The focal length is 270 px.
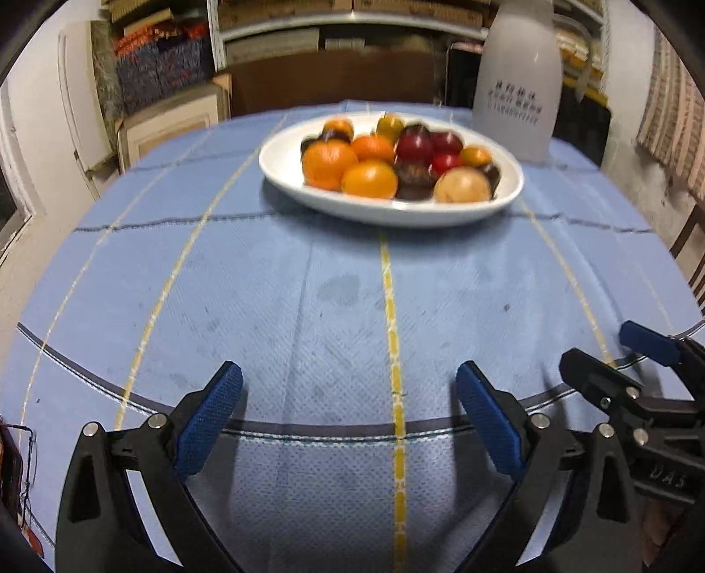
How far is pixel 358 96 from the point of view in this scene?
2.907 feet

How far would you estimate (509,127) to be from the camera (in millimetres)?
287

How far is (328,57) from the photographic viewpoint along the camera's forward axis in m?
0.761

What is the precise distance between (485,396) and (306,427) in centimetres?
7.8

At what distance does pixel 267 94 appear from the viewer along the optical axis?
2.774ft

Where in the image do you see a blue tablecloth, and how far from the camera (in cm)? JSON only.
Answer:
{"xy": [309, 309], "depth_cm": 15.3}

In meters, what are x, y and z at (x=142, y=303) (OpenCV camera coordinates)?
(-0.152, 0.010, 0.158)

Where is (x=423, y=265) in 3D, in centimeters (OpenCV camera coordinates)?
(4.9, -1.7, 17.4)

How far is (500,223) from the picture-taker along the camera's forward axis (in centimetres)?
20.7

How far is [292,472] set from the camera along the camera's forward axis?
0.097m

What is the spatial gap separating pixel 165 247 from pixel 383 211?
0.186 m

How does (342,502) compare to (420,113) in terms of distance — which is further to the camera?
(420,113)

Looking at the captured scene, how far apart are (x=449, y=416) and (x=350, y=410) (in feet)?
0.154

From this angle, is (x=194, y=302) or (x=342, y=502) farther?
(x=194, y=302)

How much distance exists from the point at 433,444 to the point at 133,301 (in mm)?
220

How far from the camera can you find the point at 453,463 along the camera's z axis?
97 millimetres

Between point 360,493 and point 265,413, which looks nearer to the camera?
point 360,493

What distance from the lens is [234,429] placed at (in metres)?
0.109

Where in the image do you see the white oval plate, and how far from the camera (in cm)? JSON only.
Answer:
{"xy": [282, 163], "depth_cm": 24.4}
